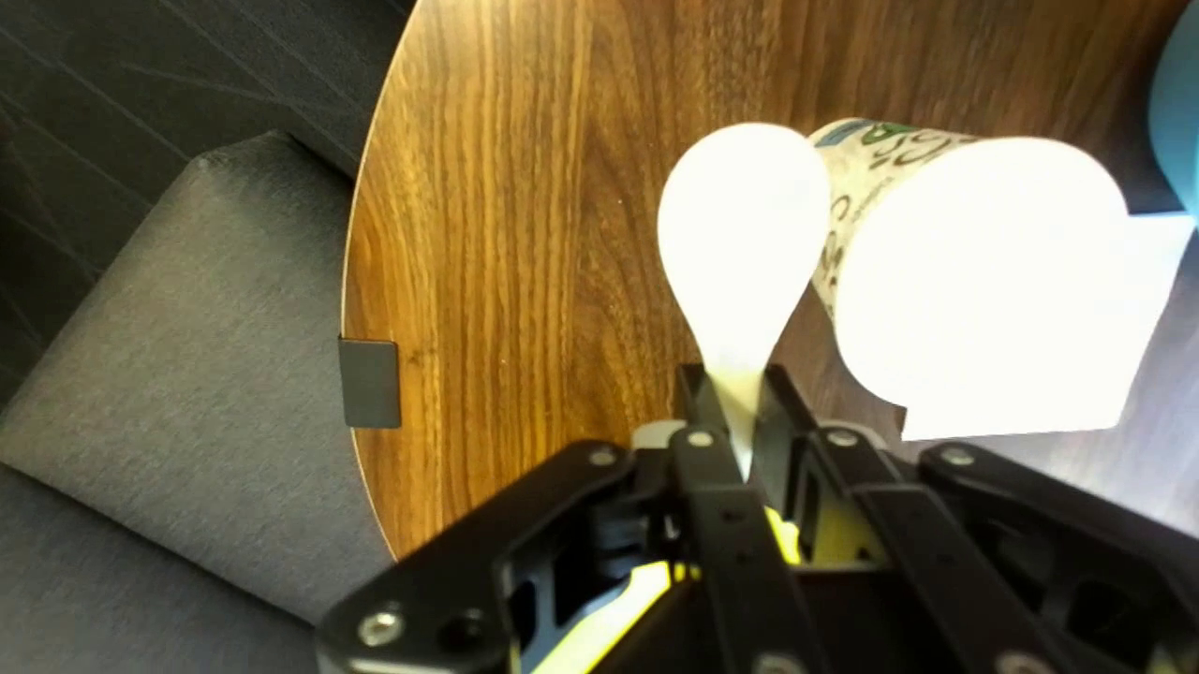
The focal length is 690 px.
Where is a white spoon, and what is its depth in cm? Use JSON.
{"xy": [746, 224], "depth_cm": 15.6}
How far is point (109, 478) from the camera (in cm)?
111.1
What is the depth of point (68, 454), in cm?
109.3
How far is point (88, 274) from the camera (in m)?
1.399
